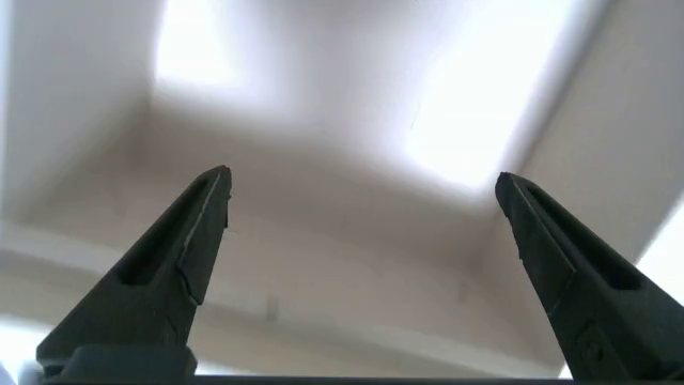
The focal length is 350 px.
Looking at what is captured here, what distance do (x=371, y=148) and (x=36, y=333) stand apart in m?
0.249

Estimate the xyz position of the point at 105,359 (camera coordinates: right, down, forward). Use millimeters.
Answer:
(-38, 27, 56)

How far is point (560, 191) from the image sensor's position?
259 millimetres

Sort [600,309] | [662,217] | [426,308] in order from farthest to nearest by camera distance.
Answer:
1. [426,308]
2. [662,217]
3. [600,309]

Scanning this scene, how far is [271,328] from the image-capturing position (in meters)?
0.197

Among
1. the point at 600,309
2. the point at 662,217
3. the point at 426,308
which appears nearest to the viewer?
the point at 600,309

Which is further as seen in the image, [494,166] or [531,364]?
[494,166]

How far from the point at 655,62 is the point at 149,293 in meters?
0.294

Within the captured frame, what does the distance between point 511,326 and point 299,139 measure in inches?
8.86

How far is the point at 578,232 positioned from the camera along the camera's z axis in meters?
0.091

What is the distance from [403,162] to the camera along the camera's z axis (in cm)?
31.8

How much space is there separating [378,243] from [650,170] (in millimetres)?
205

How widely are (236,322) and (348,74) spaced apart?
8.20 inches

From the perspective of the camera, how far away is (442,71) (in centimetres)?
29.9

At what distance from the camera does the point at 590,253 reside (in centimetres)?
8.6

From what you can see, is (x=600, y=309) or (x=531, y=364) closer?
(x=600, y=309)

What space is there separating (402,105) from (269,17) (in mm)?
130

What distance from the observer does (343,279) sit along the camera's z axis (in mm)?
263

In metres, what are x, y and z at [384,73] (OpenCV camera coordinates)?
(0.037, -0.100, 0.296)

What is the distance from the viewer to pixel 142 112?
28.6cm

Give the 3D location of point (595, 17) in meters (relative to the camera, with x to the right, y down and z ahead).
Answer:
(0.200, -0.136, 0.271)

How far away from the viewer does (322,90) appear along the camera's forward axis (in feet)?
0.968
